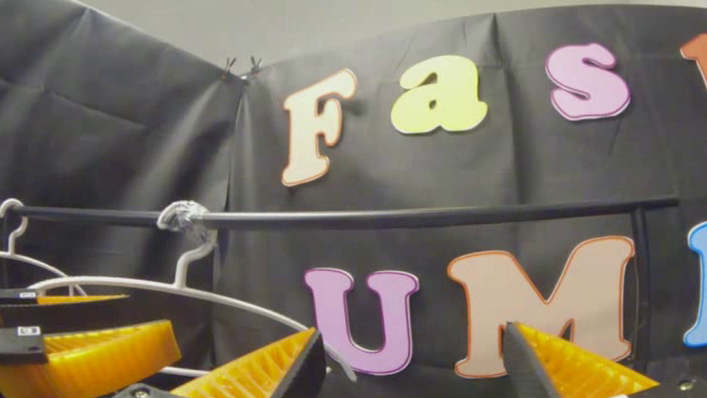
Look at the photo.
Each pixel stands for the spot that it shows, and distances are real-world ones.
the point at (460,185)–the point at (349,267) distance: 0.326 m
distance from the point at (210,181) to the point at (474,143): 0.788 m
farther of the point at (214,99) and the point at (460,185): the point at (214,99)
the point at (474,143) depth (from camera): 0.695 m
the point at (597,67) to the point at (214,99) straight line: 1.184 m
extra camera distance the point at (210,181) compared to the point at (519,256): 0.449 m
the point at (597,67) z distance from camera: 0.608 m
